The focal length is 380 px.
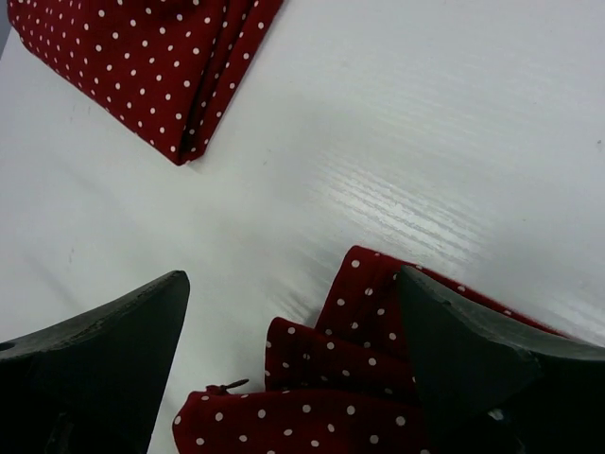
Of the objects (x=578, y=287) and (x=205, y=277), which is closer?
(x=578, y=287)

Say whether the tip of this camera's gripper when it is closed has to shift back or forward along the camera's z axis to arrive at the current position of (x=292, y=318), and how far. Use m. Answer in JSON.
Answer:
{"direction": "forward", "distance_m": 0.034}

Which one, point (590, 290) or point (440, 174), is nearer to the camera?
point (590, 290)

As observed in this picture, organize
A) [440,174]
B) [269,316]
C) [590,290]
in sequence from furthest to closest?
1. [269,316]
2. [440,174]
3. [590,290]

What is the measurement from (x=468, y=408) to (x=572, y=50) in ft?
0.446

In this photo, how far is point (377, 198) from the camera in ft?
0.553

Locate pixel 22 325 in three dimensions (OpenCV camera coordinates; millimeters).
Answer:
(-222, 76, 291)

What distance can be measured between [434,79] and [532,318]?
0.343 feet

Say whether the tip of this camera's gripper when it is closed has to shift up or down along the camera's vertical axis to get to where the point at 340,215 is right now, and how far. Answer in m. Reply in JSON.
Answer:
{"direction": "up", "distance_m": 0.026}

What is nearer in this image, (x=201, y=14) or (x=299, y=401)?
(x=299, y=401)

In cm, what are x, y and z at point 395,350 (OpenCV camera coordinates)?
(3.6, 4.8, 14.7)

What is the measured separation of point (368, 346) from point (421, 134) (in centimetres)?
9.3

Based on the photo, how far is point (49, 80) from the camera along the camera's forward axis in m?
0.306

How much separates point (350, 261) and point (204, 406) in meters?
0.086

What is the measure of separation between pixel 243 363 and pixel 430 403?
0.357 feet

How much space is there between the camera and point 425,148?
0.161 m

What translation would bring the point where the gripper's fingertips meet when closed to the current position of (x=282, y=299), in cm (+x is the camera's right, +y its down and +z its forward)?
(-0.6, 1.5, 3.7)

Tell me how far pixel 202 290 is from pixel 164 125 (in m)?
0.096

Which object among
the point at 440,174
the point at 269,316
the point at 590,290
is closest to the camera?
the point at 590,290

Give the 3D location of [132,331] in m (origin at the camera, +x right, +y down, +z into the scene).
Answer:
(-0.047, 0.028, 0.102)

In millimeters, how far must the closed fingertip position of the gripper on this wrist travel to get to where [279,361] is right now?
40

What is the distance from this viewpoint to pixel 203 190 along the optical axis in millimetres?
217

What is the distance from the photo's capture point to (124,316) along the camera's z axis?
0.097 metres

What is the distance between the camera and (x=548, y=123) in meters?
0.140

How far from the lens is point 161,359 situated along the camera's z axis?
0.121 metres

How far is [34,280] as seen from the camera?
11.41 inches

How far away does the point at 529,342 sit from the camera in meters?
0.074
